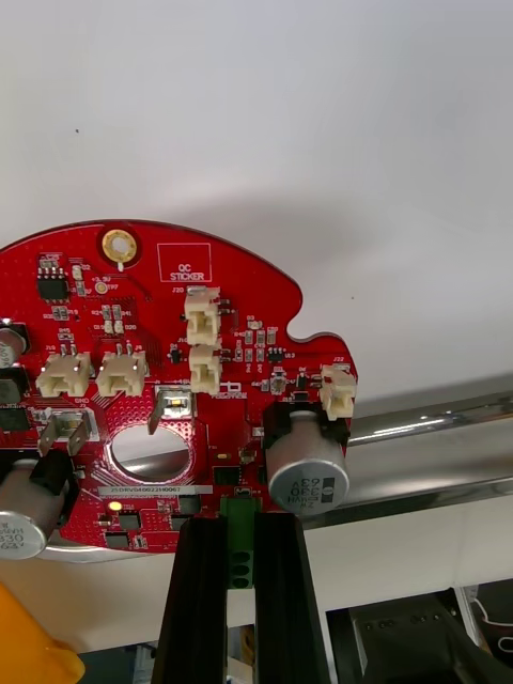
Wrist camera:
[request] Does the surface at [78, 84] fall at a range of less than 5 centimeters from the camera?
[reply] No.
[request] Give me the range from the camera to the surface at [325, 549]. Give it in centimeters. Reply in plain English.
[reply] From the viewpoint of this photo, the surface at [325, 549] is 21.6 centimeters away.
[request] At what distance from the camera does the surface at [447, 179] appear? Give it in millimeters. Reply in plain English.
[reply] The camera is separated from the surface at [447, 179] by 120 millimeters.
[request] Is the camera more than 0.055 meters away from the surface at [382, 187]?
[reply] Yes.
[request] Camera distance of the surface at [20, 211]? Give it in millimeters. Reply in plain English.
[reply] The depth of the surface at [20, 211] is 117 millimeters.
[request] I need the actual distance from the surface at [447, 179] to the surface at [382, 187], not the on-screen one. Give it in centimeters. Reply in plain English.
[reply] Taking depth into account, the surface at [447, 179] and the surface at [382, 187] are 1.9 centimeters apart.
